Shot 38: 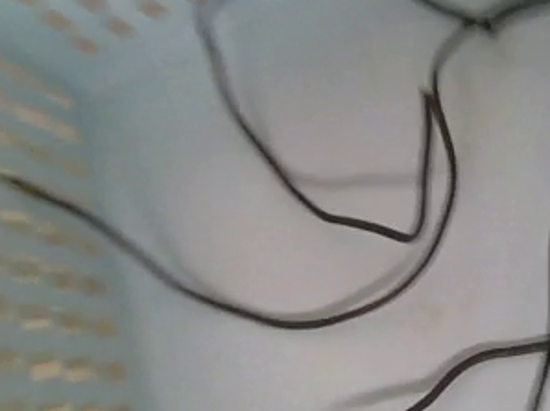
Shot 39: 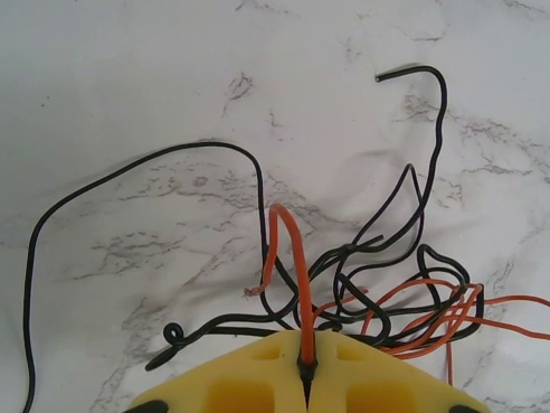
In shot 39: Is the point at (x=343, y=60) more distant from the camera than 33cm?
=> No
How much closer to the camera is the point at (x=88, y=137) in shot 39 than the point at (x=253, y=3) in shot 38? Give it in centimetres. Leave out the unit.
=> 9.1
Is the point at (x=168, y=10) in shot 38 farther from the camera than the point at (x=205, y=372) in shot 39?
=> Yes
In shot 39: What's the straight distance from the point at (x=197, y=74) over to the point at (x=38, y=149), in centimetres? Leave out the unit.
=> 6.6
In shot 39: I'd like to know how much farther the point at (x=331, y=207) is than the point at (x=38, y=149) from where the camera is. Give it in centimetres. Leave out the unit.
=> 3.0
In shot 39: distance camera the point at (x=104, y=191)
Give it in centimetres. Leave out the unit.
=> 16.8
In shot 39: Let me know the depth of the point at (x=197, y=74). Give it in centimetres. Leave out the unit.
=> 18.4
